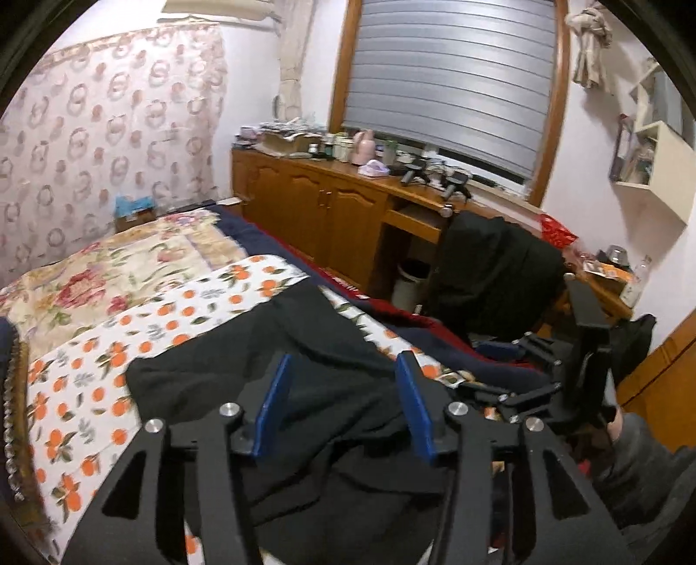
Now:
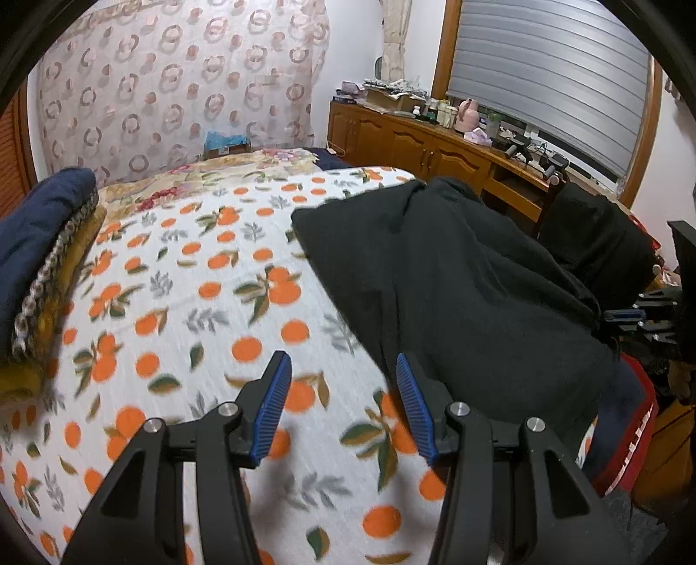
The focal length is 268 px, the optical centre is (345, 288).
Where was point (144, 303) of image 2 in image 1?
[81, 448]
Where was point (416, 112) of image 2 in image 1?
[313, 150]
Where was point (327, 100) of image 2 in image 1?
[228, 148]
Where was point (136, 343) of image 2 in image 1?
[88, 482]
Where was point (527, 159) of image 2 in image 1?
[426, 181]
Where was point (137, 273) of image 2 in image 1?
[68, 420]
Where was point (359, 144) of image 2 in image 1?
[260, 191]
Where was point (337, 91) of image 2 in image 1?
[237, 138]
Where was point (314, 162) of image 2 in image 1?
[214, 223]
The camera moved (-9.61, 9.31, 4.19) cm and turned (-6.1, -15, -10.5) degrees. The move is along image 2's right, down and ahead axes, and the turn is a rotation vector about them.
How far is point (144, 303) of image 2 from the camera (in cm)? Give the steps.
In image 1: (81, 448)
Lens distortion: too large to triangulate
Estimated depth ≈ 18.2 cm
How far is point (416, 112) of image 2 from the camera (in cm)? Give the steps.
In image 1: (313, 150)
Lens distortion: too large to triangulate
Estimated depth ≈ 146.8 cm
